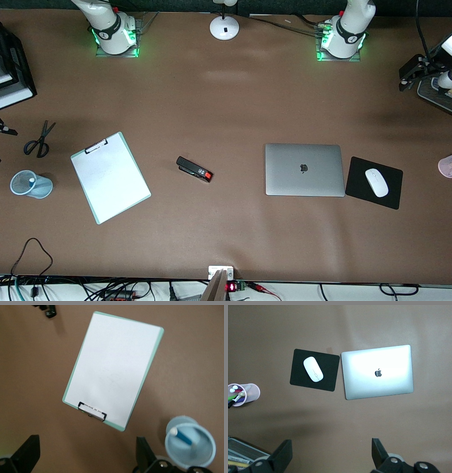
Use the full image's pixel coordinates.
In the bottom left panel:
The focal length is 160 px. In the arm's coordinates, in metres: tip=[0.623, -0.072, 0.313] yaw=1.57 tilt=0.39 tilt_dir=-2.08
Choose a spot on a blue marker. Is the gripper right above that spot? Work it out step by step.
Blue marker: pixel (182, 436)
Where the gripper would land: (134, 408)
Gap right in the image ≈ 0.117 m
Gap up in the image ≈ -0.060 m
Image right, in the arm's axes = (cos(yaw), sin(yaw)) = (cos(1.57), sin(1.57)) = (0.001, 1.000)
Image up, in the arm's axes = (-sin(yaw), cos(yaw)) = (-1.000, 0.001)
Move = gap right × image right + gap up × image up = 0.117 × (0.001, 1.000) + (-0.060) × (-1.000, 0.001) = (0.060, 0.117) m
Target = tip + move = (0.623, -0.072) + (0.060, 0.117) = (0.683, 0.045) m
Length of the move = √(0.060² + 0.117²) = 0.131 m
Lined up (within 0.02 m)? 0.131 ≥ 0.02, so no
